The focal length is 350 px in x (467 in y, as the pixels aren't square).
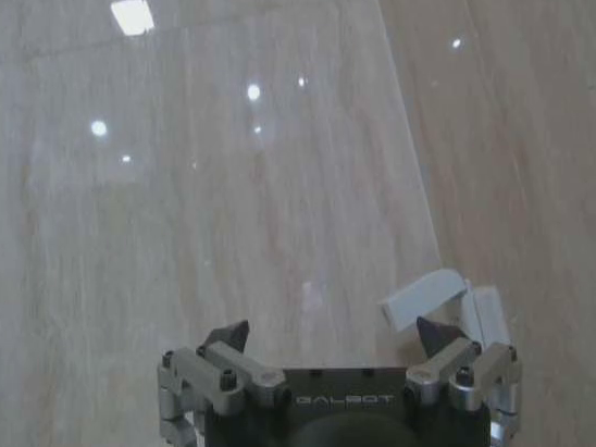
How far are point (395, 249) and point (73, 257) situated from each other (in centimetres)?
55.9

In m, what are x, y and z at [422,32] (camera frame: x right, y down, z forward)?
(0.214, -0.247, 0.589)

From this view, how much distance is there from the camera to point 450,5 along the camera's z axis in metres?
0.501

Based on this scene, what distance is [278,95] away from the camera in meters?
0.688

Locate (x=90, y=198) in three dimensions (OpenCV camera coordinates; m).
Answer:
(-0.368, -0.034, 0.646)

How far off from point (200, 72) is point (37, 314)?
423mm

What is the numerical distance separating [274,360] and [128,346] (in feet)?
0.787

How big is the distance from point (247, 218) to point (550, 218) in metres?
0.457

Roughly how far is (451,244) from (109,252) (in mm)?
585

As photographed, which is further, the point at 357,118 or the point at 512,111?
the point at 357,118

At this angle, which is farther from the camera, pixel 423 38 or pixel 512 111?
pixel 423 38

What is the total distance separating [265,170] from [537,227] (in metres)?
0.437

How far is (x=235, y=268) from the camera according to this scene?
0.619m

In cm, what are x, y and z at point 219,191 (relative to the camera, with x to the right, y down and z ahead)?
(-14.3, -4.4, 64.8)

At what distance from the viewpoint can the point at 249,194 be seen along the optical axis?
647 mm

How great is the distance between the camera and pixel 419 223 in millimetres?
627

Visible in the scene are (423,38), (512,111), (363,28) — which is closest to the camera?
(512,111)

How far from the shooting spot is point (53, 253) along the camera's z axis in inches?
24.66

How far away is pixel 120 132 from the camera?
2.204 feet

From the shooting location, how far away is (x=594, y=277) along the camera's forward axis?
0.334 metres

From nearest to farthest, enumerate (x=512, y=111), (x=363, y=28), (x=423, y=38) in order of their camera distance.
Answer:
(x=512, y=111) → (x=423, y=38) → (x=363, y=28)

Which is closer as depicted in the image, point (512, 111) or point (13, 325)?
point (512, 111)

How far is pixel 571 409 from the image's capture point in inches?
15.28
